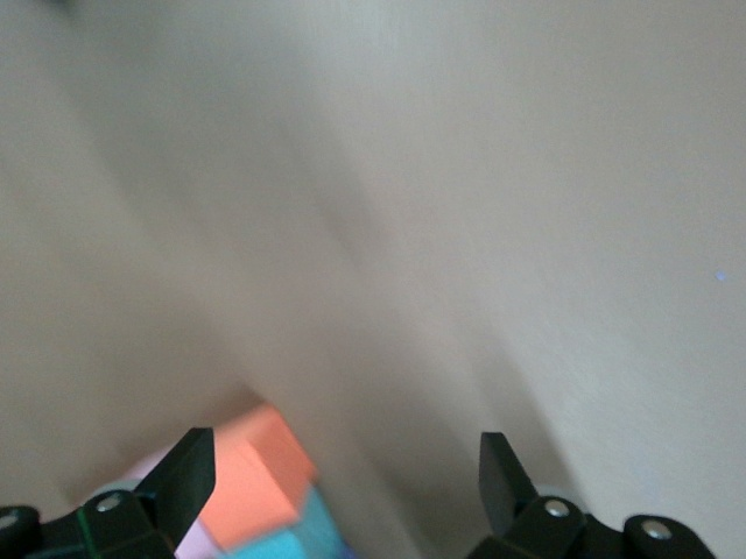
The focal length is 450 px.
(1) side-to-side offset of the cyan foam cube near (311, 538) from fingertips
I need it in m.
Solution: left 0.036
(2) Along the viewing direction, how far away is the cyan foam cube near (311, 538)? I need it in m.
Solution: 0.319
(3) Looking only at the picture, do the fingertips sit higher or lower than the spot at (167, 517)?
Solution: higher
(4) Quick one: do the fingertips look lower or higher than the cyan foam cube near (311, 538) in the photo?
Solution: higher
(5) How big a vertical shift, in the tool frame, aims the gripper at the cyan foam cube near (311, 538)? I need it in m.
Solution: down 0.132
